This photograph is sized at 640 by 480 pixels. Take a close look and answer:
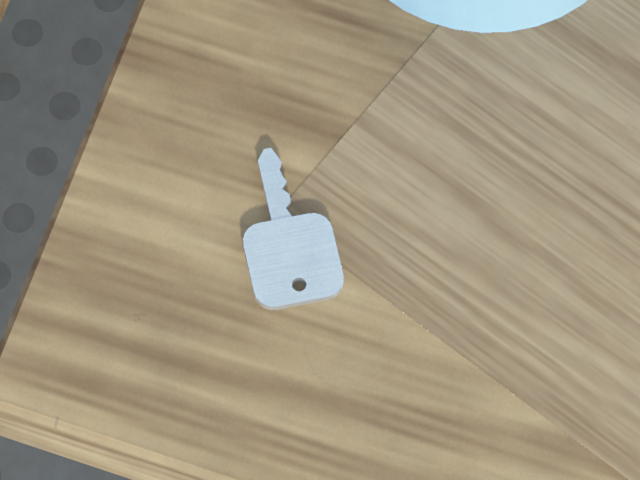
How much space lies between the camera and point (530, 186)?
688 mm

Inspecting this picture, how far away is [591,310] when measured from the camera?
675 mm

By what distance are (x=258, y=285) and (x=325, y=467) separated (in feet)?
0.18

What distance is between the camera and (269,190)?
2.237 feet

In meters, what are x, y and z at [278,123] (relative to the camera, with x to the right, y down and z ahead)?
(-0.012, -0.033, 0.692)

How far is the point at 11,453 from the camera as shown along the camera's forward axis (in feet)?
4.42

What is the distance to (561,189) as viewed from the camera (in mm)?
688

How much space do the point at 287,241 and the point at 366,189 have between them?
2.8cm

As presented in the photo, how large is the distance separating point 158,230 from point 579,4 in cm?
13.9

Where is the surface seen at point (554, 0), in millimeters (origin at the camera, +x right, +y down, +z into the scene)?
(66, -68, 694)

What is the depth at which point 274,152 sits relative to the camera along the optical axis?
686 mm

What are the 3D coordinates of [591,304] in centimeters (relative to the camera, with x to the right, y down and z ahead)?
(7.4, 1.8, 67.5)

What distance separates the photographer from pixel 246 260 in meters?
0.68

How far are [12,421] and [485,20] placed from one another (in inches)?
6.85

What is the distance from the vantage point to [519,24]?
702mm

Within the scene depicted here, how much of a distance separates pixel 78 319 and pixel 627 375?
15.0cm

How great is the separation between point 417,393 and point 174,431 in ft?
0.22

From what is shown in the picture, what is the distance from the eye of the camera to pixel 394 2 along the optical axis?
70.6 cm
